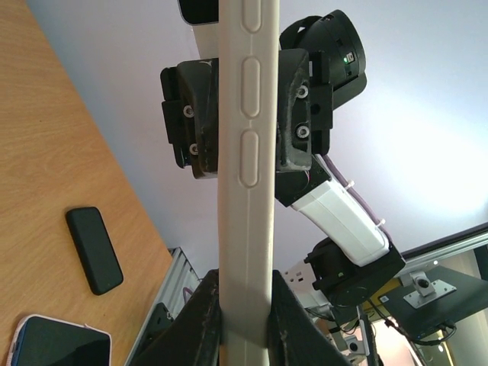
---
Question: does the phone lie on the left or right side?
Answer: Left

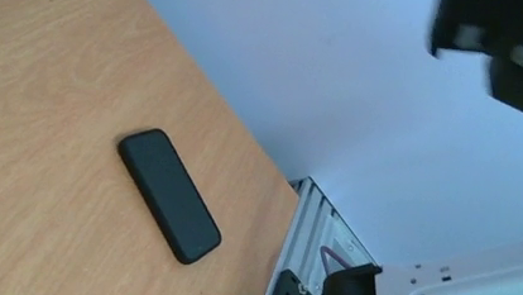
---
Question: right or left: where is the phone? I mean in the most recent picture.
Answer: Left

